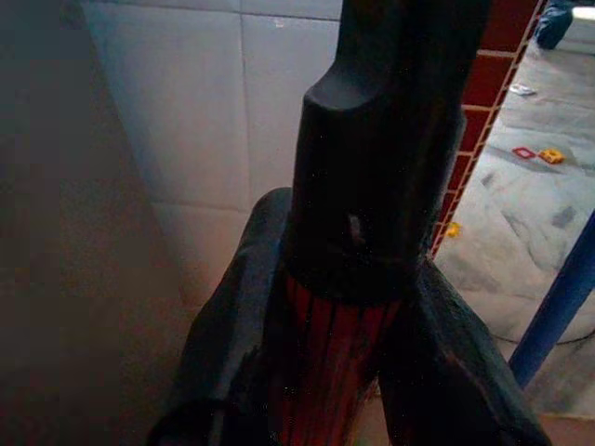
### what depth is the spot at x=283, y=252 at
(A) 11.9 cm (B) 6.6 cm (C) 3.6 cm (D) 2.0 cm
B

### What's the distance from my viewpoint to the spot at x=535, y=237?
(A) 167.0 cm (B) 117.3 cm
B

### Given the spot at x=324, y=354 and the spot at x=93, y=255, return the one closer to the camera.
(A) the spot at x=324, y=354 (B) the spot at x=93, y=255
A

### So how far away from us is the spot at x=518, y=233 in this picture?
(A) 242.9 cm (B) 57.6 cm (C) 118.3 cm
C

### how far the spot at x=535, y=237 from the spot at x=518, y=233
(A) 5.1 cm (B) 8.8 cm (C) 15.0 cm (D) 25.5 cm
A

### What's nearer the camera in this picture, the spot at x=117, y=79 or the spot at x=283, y=26?
(A) the spot at x=117, y=79 (B) the spot at x=283, y=26
B

